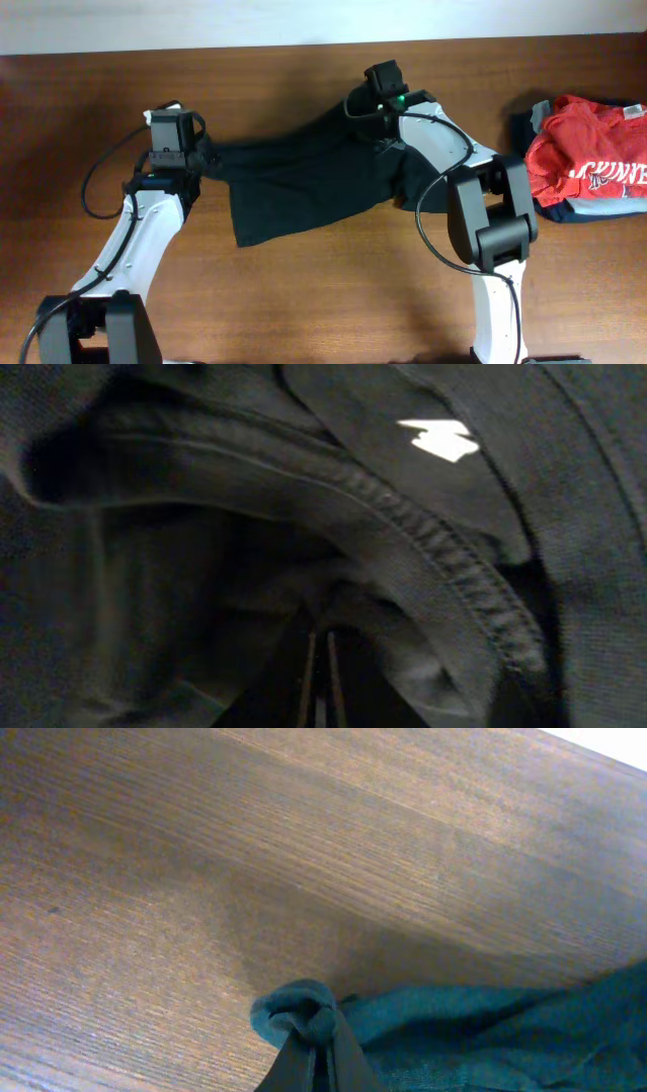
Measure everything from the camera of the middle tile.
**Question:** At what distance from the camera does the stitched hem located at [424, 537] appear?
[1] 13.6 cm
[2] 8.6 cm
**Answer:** 2

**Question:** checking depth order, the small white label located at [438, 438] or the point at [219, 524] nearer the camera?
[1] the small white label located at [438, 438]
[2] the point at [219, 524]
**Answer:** 1

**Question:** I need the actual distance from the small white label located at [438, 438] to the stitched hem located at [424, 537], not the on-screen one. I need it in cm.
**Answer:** 2.5 cm

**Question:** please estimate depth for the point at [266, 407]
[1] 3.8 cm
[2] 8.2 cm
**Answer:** 2

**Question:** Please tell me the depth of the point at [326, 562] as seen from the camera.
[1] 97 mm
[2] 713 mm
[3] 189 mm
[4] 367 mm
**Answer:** 1

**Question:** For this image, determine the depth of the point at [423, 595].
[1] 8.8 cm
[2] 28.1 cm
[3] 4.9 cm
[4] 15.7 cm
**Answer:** 1

